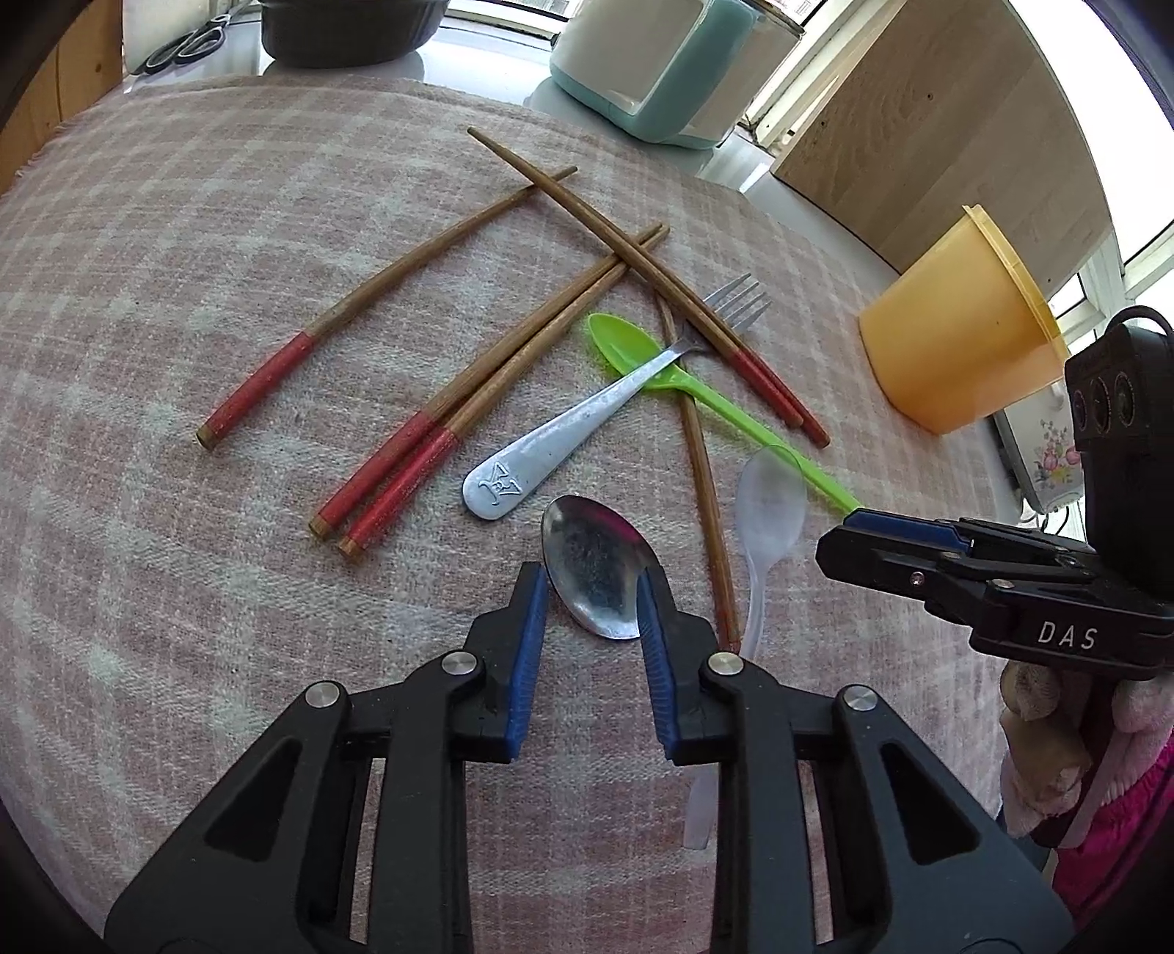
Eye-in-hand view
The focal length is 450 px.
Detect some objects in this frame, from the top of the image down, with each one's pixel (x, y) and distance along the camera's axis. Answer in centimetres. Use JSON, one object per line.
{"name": "green plastic spoon", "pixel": [624, 346], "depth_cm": 17.1}
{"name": "metal fork", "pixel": [494, 487], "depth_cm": 13.2}
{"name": "clear plastic spoon", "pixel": [771, 498], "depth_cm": 17.3}
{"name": "wooden chopstick", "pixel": [388, 505], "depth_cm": 11.3}
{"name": "metal spoon", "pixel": [595, 560], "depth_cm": 13.2}
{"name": "wooden chopstick", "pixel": [722, 585], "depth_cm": 15.1}

